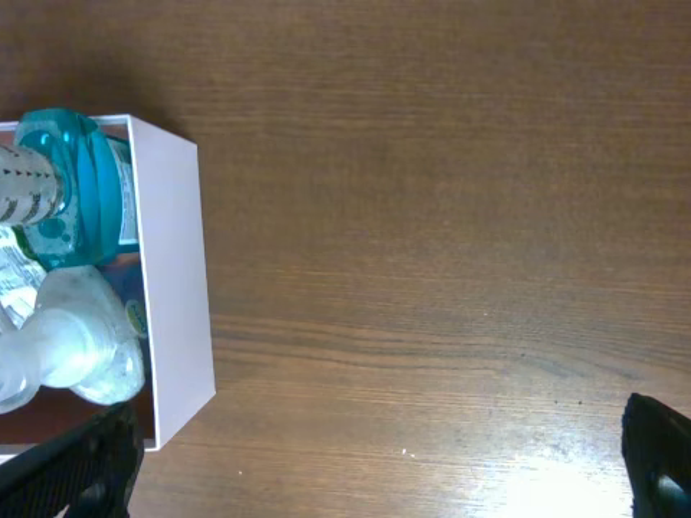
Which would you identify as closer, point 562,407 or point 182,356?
point 182,356

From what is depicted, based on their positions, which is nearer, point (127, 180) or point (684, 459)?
point (684, 459)

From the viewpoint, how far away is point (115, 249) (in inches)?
9.85

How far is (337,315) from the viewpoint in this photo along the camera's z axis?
351 mm

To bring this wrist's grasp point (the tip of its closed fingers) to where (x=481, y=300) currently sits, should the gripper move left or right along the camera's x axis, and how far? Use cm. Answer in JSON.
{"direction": "right", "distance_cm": 9.7}

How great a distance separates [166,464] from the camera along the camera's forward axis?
1.218 feet

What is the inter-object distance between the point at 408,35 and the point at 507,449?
316mm

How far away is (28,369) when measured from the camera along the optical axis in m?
0.203

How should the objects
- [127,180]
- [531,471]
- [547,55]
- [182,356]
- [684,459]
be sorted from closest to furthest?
1. [684,459]
2. [127,180]
3. [182,356]
4. [547,55]
5. [531,471]

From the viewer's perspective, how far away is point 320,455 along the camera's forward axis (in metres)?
0.361

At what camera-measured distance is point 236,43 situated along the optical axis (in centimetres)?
34.2

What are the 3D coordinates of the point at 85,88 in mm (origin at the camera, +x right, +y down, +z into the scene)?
(-194, -127, 354)

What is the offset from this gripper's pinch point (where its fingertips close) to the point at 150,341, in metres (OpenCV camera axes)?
(-0.113, 0.012, 0.171)

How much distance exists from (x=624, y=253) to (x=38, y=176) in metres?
0.358

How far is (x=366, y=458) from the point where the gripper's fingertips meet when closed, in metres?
0.289

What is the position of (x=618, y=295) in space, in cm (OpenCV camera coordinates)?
(20.0, 2.7, 33.3)

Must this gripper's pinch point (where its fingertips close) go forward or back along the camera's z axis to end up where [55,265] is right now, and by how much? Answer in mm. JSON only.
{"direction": "forward", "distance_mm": 133}

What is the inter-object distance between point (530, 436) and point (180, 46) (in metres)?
0.390

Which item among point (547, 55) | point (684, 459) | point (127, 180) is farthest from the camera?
point (547, 55)

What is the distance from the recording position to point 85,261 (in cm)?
23.4

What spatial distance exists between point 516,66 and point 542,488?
31.5 centimetres

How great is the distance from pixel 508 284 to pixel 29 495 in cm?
31.9

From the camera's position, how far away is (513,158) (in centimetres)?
33.2

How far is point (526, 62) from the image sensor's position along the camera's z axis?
1.073ft

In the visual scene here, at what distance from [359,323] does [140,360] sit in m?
0.151

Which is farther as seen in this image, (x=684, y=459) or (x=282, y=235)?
(x=282, y=235)

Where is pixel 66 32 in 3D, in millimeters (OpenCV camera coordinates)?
(-207, -168, 352)
